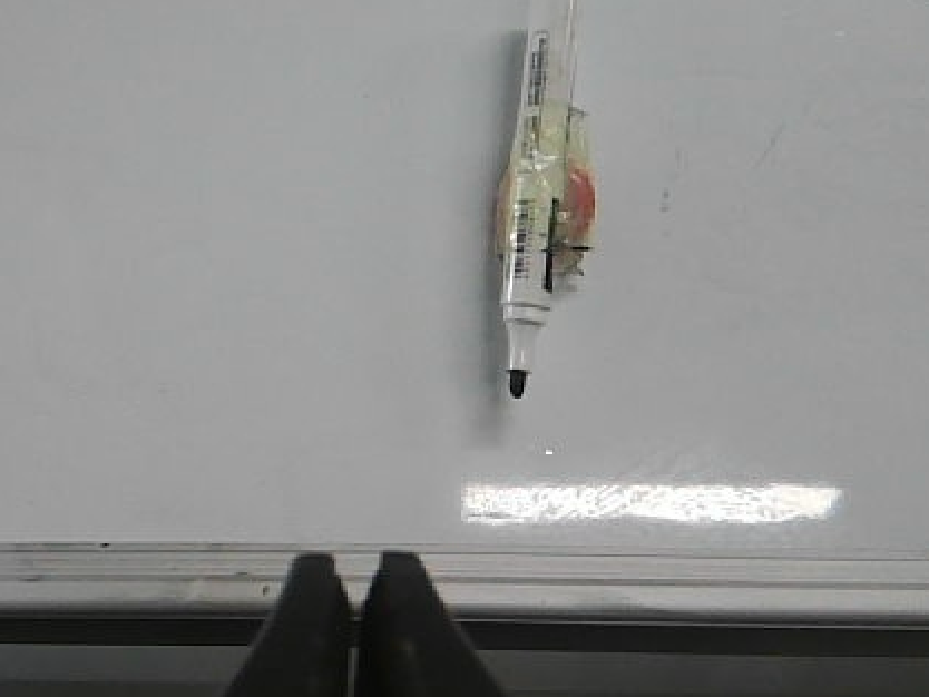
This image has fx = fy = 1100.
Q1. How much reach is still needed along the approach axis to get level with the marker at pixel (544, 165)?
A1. 22.1 cm.

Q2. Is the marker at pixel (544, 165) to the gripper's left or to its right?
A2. Right.

